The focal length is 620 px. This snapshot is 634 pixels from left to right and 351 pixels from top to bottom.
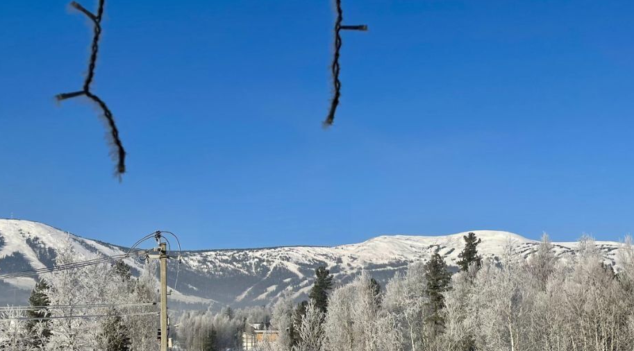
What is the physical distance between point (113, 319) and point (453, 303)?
26.8 meters

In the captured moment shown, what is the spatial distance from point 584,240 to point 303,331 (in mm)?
30675

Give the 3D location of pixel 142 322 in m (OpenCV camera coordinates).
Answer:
(-12.17, 10.26, 42.42)

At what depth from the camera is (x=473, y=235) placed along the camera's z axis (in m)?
62.3

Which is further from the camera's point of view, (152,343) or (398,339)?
(398,339)

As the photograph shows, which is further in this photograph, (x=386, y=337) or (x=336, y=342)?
(x=336, y=342)

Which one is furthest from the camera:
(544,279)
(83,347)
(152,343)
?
(544,279)

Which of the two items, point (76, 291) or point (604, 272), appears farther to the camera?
point (604, 272)

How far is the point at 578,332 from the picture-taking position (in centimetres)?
4410

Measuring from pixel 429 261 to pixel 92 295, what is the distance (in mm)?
36038

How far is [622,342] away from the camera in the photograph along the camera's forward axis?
4220 centimetres

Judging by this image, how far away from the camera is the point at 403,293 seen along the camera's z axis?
5499 centimetres

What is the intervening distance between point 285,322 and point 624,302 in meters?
41.1

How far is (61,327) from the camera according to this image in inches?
1184

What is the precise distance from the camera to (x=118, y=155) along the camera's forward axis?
60.6 inches

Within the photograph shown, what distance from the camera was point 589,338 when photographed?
43.8m

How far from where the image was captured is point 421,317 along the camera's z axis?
57.7m

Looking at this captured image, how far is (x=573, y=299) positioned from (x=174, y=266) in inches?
1151

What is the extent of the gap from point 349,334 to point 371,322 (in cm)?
726

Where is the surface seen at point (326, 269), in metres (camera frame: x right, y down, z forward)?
(1.02, 11.17, 73.63)

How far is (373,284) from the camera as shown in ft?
204

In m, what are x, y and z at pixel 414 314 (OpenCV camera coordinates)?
(7.80, 11.18, 50.19)

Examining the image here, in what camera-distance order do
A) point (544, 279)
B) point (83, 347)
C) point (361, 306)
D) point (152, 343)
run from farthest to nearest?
point (544, 279) → point (361, 306) → point (152, 343) → point (83, 347)
